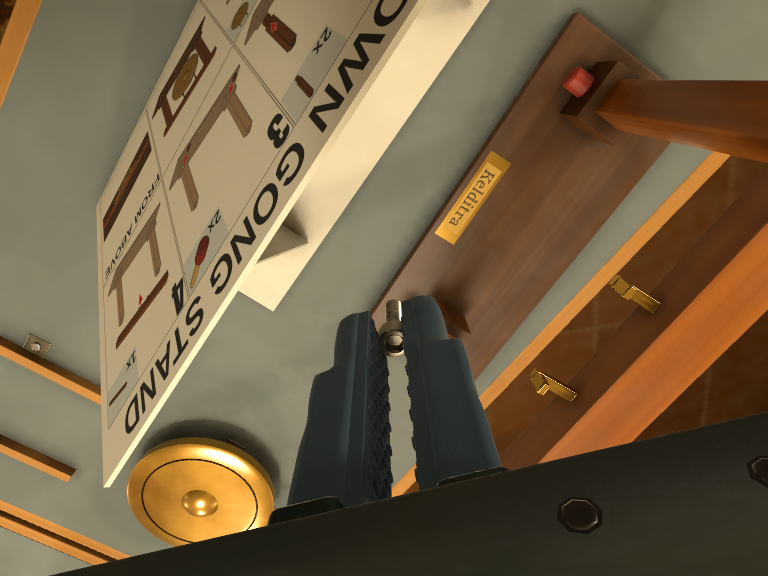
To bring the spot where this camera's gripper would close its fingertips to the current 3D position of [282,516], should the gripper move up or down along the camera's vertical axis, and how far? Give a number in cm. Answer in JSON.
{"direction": "down", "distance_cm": 2.3}

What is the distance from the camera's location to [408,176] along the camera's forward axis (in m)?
0.46

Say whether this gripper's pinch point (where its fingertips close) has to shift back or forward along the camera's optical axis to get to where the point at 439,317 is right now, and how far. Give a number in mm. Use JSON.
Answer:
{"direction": "back", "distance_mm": 19}

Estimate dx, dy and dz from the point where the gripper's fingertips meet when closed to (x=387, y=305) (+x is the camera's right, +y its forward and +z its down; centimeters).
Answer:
(-0.2, 1.3, -0.8)

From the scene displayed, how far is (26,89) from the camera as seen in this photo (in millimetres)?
425

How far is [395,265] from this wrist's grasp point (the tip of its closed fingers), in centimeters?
34.3

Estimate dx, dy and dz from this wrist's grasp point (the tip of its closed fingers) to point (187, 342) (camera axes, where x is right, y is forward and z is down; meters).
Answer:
(-0.096, 0.079, 0.012)

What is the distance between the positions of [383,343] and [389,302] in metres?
0.02

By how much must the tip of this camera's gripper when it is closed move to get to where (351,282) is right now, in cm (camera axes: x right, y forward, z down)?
(-3.6, 34.8, -1.9)

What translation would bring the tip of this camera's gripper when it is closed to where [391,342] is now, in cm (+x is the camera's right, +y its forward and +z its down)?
(-0.1, -0.2, 0.3)

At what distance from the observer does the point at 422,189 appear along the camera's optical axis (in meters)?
0.46

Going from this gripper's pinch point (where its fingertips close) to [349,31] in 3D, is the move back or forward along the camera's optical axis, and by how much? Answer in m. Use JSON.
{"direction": "forward", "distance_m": 0.048}

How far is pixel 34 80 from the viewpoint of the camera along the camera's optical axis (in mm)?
423

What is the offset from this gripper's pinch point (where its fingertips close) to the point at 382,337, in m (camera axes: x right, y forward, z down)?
(-0.004, -0.007, 0.001)

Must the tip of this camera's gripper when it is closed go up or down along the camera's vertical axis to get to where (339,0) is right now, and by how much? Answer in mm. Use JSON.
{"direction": "up", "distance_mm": 140}

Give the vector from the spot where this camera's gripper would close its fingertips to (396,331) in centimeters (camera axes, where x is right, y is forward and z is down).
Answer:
(0.1, -0.8, -0.1)

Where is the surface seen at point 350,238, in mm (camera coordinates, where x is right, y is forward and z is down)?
(-33, 481, -49)

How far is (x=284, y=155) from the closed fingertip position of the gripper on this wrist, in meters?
0.10
